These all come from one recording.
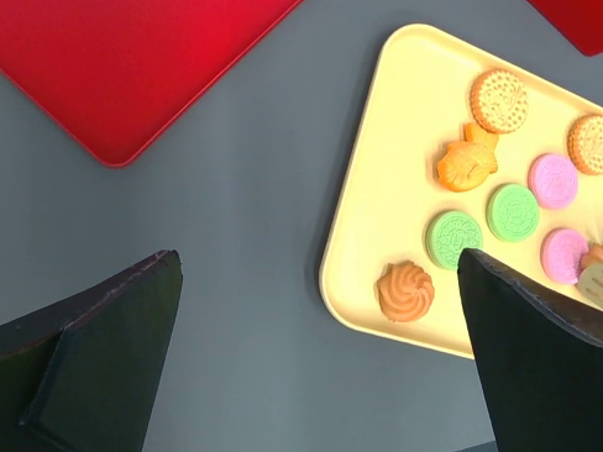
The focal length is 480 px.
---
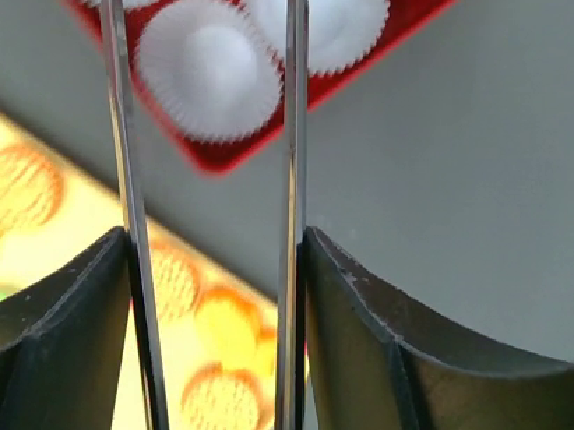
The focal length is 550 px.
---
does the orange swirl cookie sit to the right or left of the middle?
left

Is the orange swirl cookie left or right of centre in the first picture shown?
right

